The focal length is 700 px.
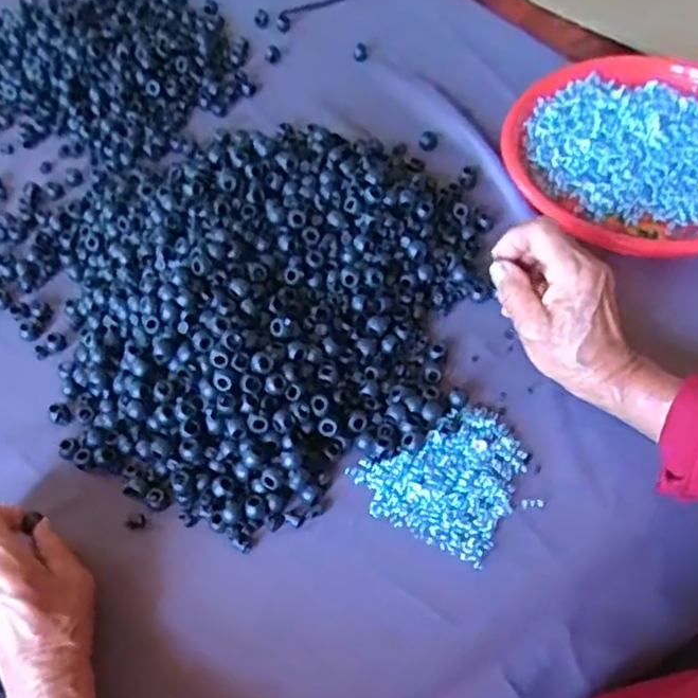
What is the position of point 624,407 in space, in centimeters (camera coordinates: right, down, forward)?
(18.0, 4.1, 46.4)

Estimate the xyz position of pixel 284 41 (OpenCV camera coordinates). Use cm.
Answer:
(-6.6, -30.0, 78.2)

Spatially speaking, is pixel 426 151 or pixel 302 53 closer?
pixel 426 151

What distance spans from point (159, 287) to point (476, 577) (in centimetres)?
29.8

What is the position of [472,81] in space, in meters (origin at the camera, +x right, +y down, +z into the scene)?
(0.121, -0.253, 0.754)

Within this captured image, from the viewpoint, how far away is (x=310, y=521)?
45.4 cm

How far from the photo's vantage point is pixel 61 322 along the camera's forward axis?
0.57 m

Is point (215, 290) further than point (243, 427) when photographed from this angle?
Yes

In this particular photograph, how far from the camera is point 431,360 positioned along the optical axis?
532mm

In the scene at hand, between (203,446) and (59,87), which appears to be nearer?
(203,446)

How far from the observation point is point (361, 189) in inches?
22.94

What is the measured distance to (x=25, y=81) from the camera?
738 mm

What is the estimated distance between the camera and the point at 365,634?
0.42m

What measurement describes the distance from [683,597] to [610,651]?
70mm

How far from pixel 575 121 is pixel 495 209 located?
0.409 feet

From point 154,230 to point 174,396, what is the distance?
0.15 metres

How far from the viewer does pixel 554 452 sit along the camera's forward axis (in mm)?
488

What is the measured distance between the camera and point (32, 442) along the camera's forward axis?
1.651 feet

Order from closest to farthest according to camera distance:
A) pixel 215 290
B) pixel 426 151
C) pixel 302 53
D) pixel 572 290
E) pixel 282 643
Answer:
1. pixel 282 643
2. pixel 572 290
3. pixel 215 290
4. pixel 426 151
5. pixel 302 53

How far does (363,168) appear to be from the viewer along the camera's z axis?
597 mm

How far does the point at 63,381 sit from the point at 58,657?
8.81 inches

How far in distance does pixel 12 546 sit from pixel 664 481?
0.40m

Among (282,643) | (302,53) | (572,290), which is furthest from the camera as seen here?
(302,53)
